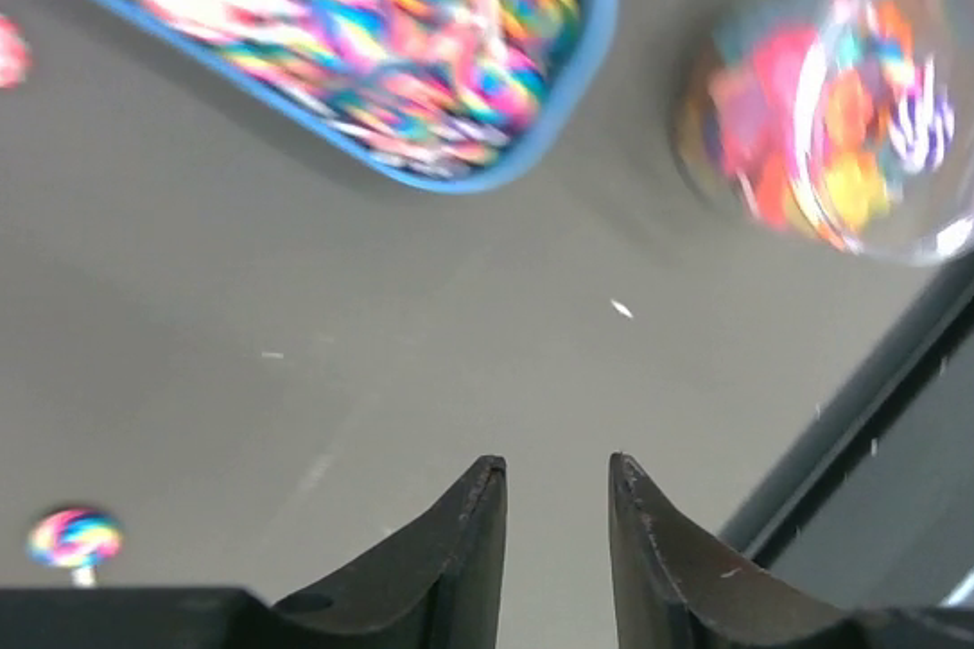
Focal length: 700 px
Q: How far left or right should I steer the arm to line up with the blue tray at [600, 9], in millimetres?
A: 13 mm to the right
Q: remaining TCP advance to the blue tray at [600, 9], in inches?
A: 5.9 in
